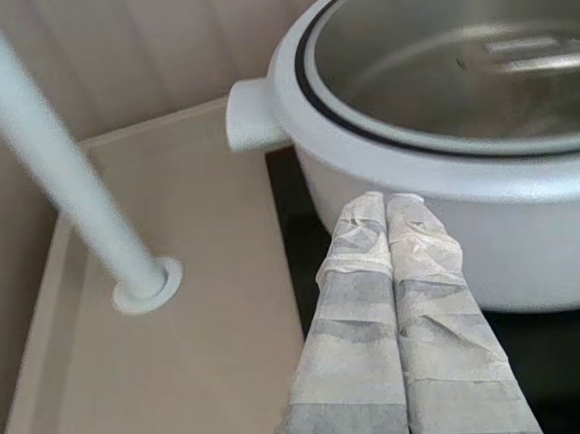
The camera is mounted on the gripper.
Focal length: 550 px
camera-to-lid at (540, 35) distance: 47.2 cm.
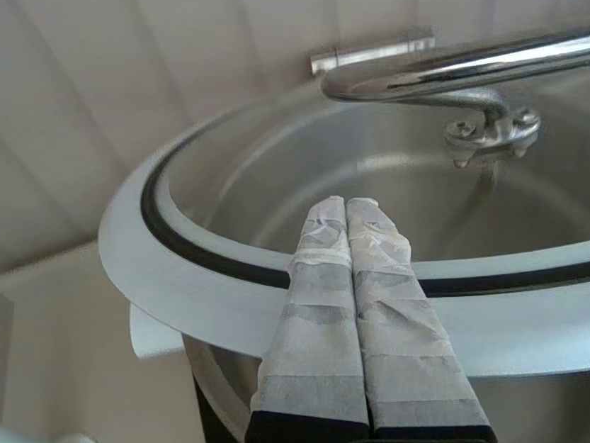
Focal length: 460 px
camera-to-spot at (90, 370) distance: 41.0 cm.
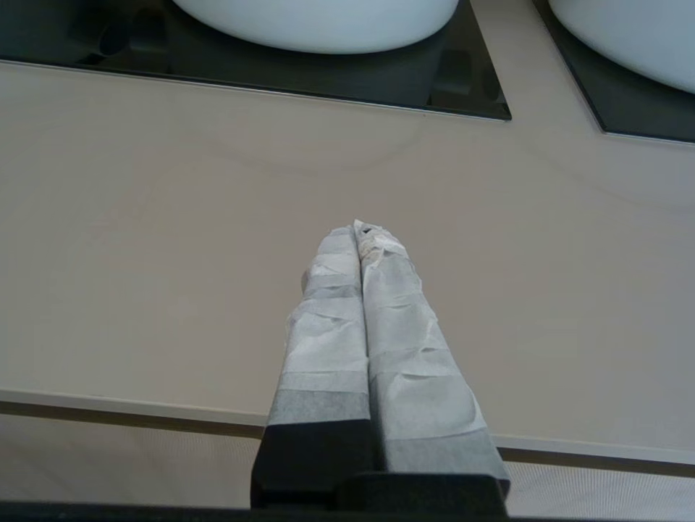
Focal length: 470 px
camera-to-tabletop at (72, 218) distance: 28.2 cm.
